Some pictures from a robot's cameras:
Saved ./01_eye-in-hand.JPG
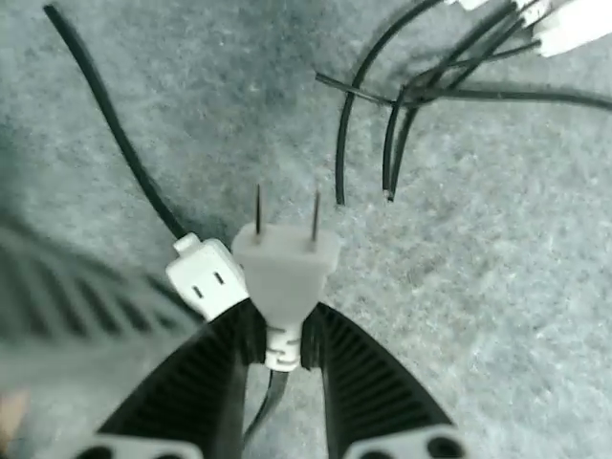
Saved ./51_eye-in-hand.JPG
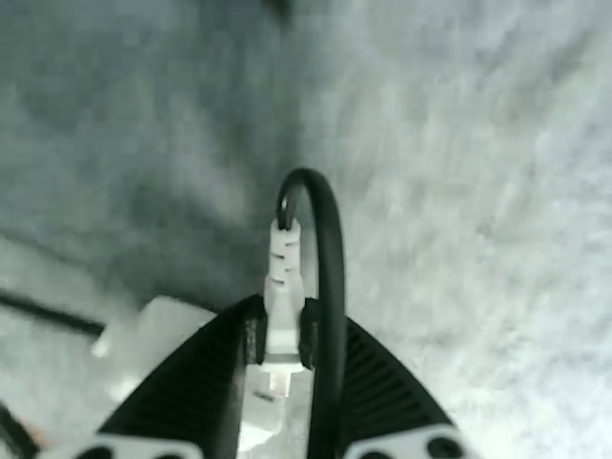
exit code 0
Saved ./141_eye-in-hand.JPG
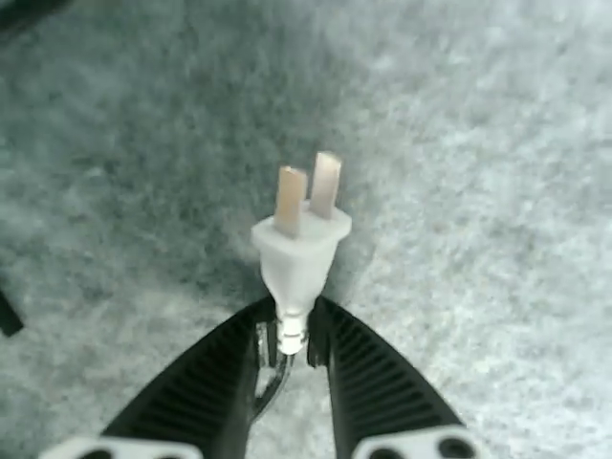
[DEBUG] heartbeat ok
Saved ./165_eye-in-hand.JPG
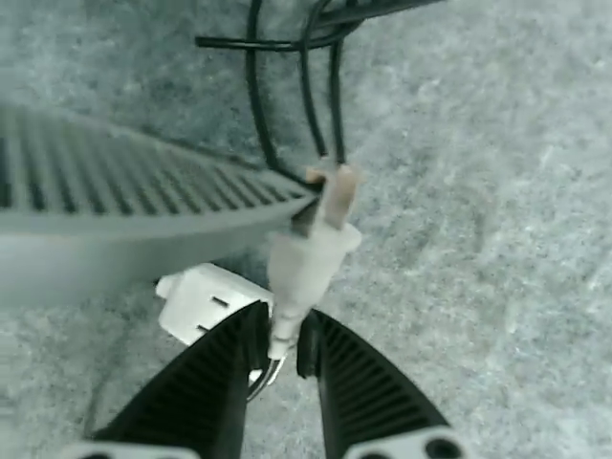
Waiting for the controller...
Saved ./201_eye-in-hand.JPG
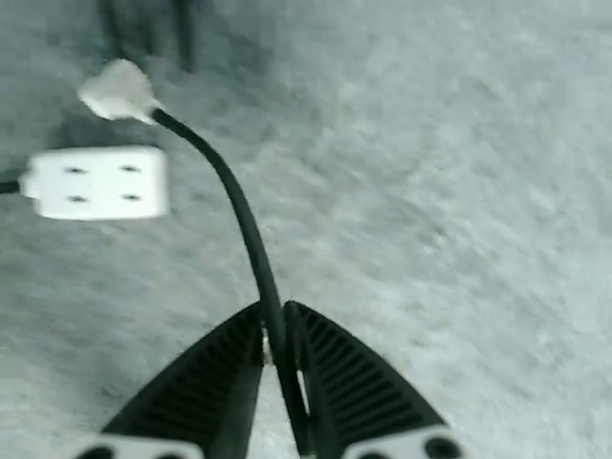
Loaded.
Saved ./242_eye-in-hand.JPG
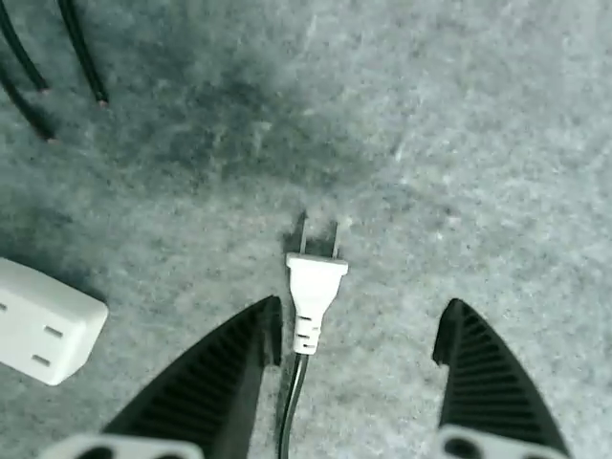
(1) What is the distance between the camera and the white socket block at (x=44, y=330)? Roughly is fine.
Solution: 150 mm.
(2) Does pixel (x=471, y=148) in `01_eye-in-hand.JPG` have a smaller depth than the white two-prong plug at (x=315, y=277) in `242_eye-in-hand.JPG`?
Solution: No.
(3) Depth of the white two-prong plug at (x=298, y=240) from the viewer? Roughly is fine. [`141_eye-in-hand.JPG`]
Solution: 93 mm.
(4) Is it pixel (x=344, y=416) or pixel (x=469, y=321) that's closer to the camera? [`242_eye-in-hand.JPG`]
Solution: Pixel (x=469, y=321).
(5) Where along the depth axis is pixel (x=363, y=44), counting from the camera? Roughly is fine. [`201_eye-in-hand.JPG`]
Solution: 195 mm.
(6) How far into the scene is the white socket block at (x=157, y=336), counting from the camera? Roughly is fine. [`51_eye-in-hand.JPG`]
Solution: 124 mm.
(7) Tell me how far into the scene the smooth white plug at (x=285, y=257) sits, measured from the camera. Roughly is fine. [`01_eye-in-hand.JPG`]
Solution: 91 mm.
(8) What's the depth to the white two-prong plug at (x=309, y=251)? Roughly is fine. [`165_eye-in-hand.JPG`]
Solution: 99 mm.
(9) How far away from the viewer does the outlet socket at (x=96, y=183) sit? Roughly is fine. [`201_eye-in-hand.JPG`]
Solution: 178 mm.
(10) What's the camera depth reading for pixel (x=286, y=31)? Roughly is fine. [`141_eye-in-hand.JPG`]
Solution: 92 mm.
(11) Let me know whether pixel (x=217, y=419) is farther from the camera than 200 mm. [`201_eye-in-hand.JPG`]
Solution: No.
